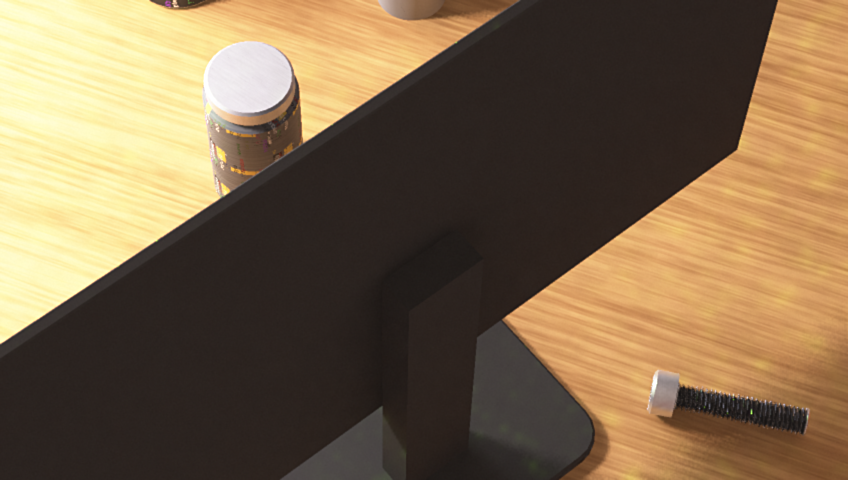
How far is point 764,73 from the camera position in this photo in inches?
63.97

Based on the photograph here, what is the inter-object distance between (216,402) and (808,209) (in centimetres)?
56.2

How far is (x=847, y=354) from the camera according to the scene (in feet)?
4.949

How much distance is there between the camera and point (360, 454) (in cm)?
145.4

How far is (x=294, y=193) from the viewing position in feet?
3.490

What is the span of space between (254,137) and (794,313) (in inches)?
16.02

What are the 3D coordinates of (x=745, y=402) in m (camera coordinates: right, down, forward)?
(0.222, 0.112, 1.465)

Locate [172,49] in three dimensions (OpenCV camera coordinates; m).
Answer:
(-0.193, -0.146, 1.627)

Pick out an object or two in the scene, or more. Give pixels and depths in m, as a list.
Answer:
- jar (249, 111): 1.438 m

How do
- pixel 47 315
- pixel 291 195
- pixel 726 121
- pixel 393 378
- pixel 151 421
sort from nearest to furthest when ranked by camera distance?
pixel 47 315 → pixel 291 195 → pixel 151 421 → pixel 393 378 → pixel 726 121

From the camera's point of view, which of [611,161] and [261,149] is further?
[261,149]

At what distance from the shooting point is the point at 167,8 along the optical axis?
5.400 feet

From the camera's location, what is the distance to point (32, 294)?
152.2 cm

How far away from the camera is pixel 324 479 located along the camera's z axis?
144.5cm

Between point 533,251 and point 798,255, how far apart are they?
0.286 meters

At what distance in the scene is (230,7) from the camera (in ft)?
5.404

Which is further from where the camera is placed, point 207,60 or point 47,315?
point 207,60

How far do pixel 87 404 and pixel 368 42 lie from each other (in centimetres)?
61.4
